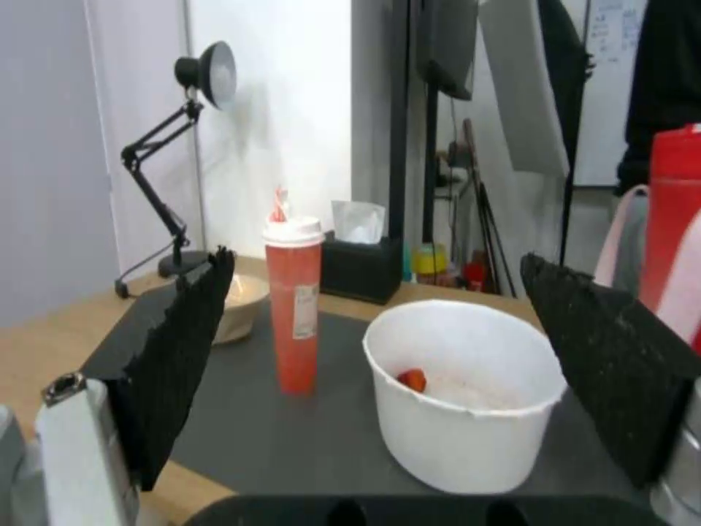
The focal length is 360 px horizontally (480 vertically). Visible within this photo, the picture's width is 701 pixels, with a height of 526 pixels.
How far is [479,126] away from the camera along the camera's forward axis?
9.505ft

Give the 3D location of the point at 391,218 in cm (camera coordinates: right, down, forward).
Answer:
(12.0, -9.7, 107.7)

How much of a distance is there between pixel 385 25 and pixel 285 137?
1.291 ft

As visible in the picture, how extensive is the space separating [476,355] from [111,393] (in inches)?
19.95

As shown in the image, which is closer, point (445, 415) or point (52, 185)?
point (445, 415)

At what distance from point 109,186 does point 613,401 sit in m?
1.539

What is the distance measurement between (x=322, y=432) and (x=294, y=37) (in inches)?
31.46

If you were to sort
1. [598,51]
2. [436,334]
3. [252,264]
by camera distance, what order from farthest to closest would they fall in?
1. [598,51]
2. [252,264]
3. [436,334]

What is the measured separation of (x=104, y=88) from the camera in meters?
1.204

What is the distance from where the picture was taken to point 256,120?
3.440 feet

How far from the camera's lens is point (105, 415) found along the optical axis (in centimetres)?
6.7

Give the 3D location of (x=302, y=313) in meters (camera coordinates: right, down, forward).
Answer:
(-0.068, 0.054, 0.494)

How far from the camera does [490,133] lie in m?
2.880

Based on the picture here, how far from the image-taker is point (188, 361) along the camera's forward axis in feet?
0.307

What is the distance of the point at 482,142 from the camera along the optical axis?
291.7 centimetres

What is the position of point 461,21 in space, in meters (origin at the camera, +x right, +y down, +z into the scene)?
(0.349, -0.573, 1.124)

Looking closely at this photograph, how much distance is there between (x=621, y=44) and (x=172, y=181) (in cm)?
272.4

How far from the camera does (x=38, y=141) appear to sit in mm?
1052

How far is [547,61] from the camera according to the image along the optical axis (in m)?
1.541

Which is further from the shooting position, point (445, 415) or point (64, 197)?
point (64, 197)

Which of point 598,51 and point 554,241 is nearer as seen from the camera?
point 598,51

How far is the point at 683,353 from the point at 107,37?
4.934 feet

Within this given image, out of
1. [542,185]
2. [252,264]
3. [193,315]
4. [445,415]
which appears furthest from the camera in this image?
[542,185]
